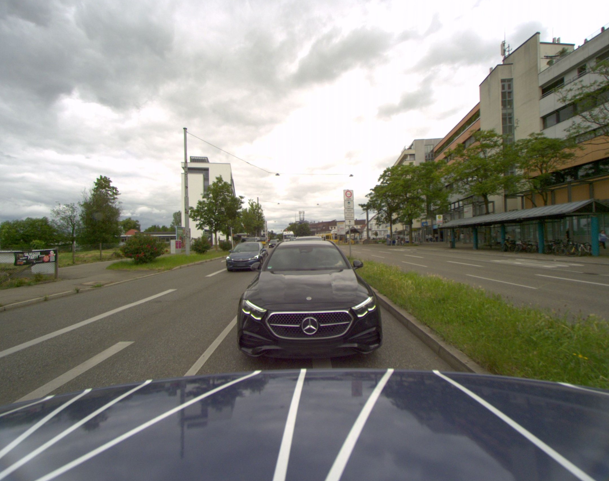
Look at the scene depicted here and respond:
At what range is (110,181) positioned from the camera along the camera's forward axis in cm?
5259

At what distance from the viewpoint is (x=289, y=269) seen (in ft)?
18.3

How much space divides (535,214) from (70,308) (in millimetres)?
26747

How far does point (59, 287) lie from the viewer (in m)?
9.63

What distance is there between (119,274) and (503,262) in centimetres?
2318

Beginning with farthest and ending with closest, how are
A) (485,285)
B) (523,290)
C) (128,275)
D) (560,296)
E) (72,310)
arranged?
(128,275)
(485,285)
(523,290)
(560,296)
(72,310)

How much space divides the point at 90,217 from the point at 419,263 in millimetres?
54058

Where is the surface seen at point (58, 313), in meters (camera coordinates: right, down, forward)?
(-6.07, 1.81, 6.36)

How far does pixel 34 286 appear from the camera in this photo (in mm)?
9294

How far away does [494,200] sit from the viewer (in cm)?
3671

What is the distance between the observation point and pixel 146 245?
1542cm

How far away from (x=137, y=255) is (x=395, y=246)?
3292 cm

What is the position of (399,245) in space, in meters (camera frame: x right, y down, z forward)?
(15.40, 0.72, 41.92)

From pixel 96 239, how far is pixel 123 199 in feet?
37.8

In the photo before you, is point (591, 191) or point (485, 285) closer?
point (485, 285)

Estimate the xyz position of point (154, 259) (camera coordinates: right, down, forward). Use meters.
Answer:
(-9.16, 1.13, 15.70)

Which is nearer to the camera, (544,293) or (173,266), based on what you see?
(544,293)

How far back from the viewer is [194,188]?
242ft

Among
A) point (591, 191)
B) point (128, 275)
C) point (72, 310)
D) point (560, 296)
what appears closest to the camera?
point (72, 310)

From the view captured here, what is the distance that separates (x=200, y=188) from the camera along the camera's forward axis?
74070 mm

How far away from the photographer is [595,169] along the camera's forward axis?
24483mm

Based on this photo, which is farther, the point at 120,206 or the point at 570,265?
the point at 120,206

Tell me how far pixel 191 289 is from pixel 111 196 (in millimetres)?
57301
